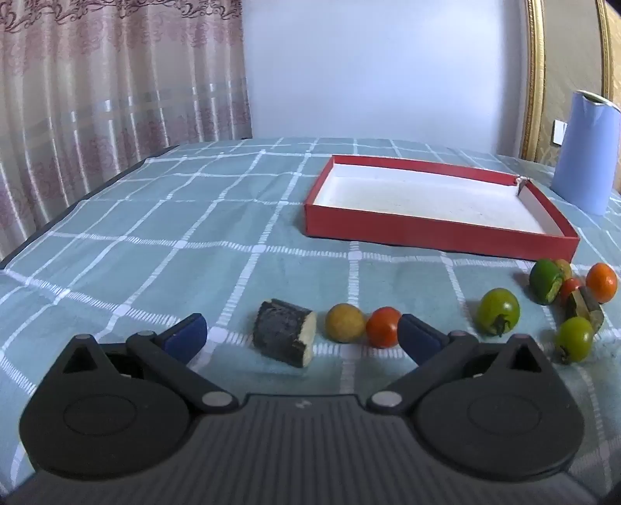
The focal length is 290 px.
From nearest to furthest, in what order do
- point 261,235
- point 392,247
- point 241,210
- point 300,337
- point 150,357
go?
point 150,357
point 300,337
point 392,247
point 261,235
point 241,210

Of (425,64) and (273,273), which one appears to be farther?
(425,64)

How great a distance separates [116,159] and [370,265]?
900 millimetres

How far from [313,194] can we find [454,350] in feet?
0.771

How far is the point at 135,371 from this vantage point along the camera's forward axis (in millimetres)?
81

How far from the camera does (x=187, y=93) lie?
3.165 feet

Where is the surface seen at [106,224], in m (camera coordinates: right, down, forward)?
(-0.266, -0.029, 0.327)

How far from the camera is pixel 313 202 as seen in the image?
29.6cm

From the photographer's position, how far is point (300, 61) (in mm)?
1046

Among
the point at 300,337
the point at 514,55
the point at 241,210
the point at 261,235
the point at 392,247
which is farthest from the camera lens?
the point at 514,55

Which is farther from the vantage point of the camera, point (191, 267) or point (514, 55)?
point (514, 55)

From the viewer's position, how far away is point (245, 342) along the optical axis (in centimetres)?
17.7

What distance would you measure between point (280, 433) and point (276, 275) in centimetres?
18.8

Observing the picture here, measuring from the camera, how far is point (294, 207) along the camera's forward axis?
0.340 metres

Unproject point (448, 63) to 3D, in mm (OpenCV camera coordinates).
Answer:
(542, -680, 824)

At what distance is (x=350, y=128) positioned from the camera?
112.6cm

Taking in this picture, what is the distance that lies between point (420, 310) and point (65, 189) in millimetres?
906

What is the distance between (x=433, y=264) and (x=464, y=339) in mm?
164

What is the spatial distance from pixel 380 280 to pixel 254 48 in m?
1.288

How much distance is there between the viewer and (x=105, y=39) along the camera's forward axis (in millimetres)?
553

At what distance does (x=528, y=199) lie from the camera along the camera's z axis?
0.327 m

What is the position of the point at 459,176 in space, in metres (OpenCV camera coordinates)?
(0.233, -0.103, 0.378)
